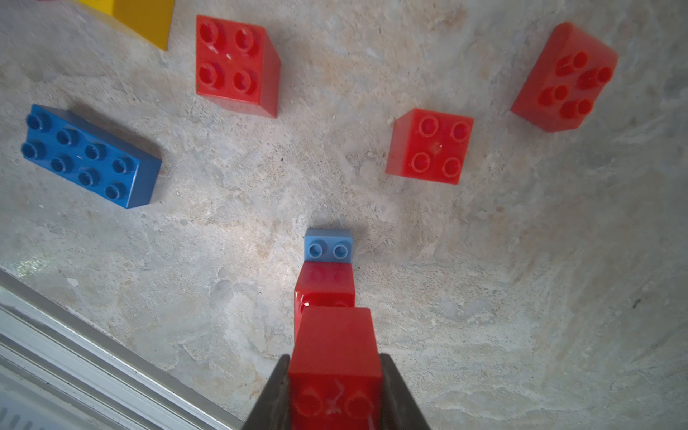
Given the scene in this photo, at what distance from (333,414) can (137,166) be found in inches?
6.44

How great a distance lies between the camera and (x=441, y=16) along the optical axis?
144 millimetres

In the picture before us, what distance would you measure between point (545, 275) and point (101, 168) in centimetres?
31.2

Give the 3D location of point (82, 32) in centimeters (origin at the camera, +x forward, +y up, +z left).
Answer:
(14.5, 10.9, 15.1)

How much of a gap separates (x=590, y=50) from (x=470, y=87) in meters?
0.06

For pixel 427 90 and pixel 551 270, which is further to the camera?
pixel 551 270

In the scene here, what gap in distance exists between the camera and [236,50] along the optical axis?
11.4cm

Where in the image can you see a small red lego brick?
[335, 346]

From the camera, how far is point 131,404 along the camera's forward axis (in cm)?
21.0

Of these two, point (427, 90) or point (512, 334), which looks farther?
point (512, 334)

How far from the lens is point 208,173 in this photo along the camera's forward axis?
0.541ft

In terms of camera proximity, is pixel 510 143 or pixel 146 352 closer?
pixel 510 143

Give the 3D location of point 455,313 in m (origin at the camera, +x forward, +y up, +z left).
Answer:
(0.191, -0.065, -0.096)

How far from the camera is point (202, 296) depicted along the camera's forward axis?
0.614ft

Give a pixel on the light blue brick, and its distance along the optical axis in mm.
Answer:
[326, 246], 157 mm

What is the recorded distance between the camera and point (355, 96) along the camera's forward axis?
0.15 m

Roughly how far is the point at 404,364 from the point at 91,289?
0.26 metres

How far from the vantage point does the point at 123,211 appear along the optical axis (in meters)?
0.17

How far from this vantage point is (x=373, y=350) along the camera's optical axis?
0.09 m
